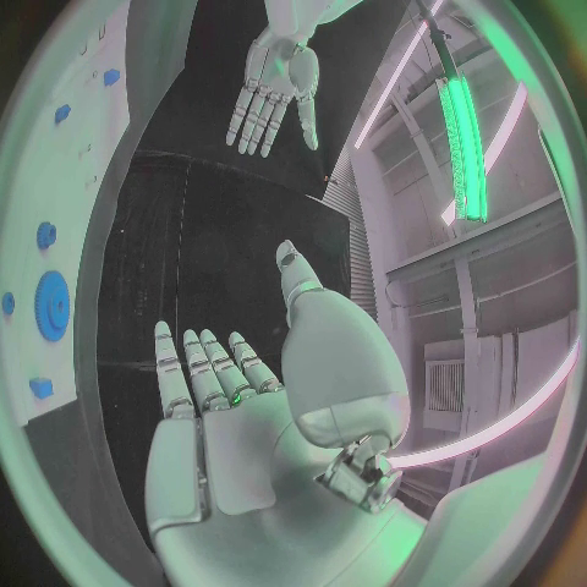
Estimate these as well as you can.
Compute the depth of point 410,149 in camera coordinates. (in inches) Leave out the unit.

67.5

